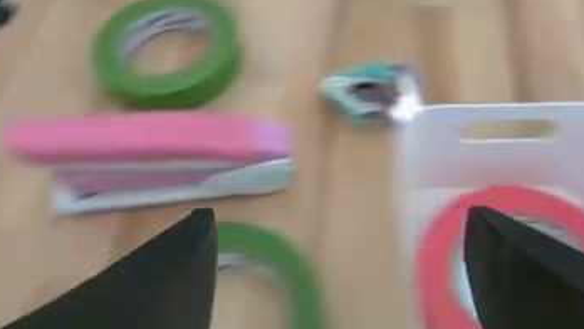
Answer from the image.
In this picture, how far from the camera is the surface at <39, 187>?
396 mm
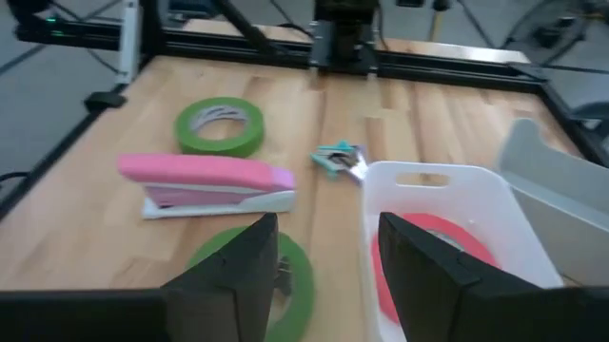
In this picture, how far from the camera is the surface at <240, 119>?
461 mm
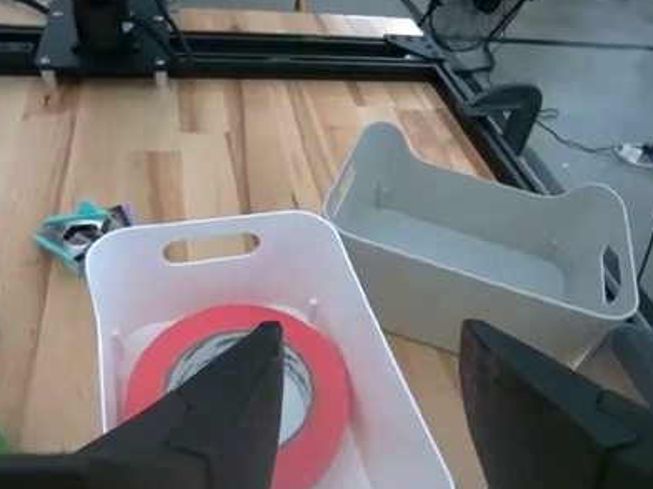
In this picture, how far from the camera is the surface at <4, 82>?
525 mm
